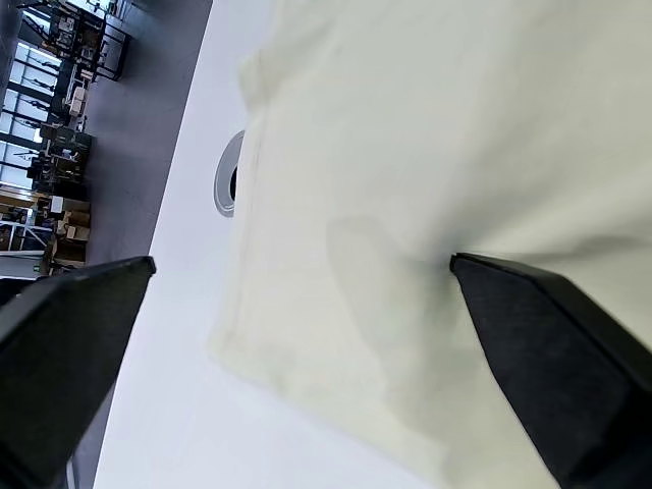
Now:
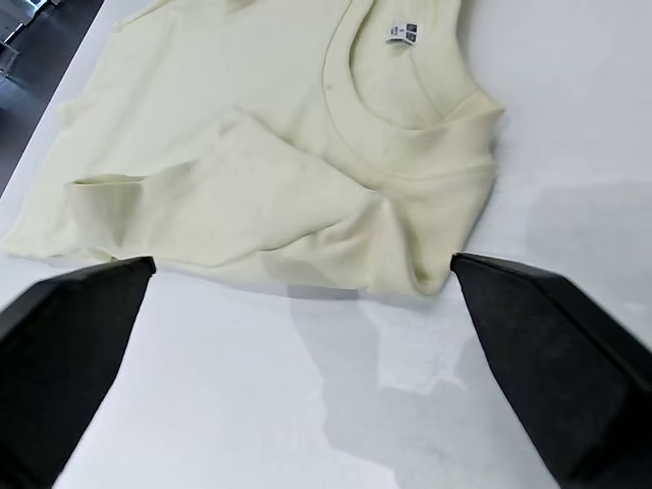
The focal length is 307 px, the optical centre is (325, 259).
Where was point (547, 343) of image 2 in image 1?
on the gripper
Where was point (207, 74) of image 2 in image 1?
out of view
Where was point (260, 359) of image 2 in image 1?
out of view
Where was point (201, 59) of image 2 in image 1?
out of view
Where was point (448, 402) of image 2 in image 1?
out of view
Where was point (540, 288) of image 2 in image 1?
on the gripper
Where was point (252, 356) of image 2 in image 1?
out of view
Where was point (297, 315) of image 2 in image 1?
out of view
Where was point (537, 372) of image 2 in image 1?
on the gripper
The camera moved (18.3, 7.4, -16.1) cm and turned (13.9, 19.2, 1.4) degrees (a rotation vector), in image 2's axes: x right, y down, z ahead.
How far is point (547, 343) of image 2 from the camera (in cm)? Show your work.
In image 1: it moves with the camera, so can't triangulate
Estimated depth: about 6.1 cm
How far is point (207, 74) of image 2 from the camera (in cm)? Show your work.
In image 1: out of view, so can't triangulate
Estimated depth: about 29.1 cm
